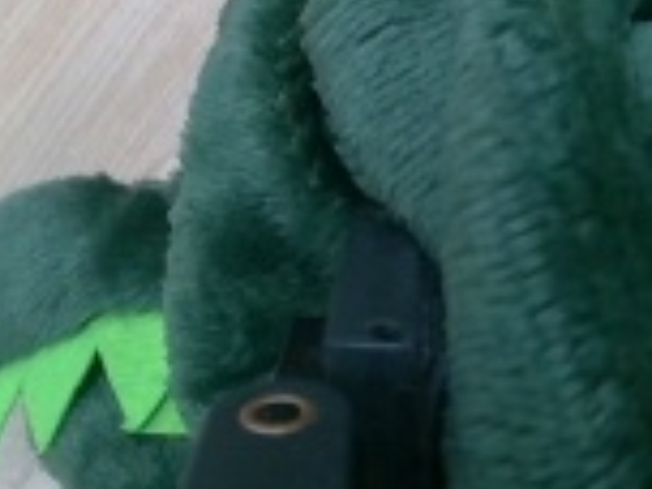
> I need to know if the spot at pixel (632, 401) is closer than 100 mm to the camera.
yes
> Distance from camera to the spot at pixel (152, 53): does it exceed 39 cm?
no
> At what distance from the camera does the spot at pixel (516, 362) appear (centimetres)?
7.3 cm or so.
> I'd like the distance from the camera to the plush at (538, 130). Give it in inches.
3.1 in, roughly.
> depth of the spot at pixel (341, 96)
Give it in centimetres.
About 9.4 cm.
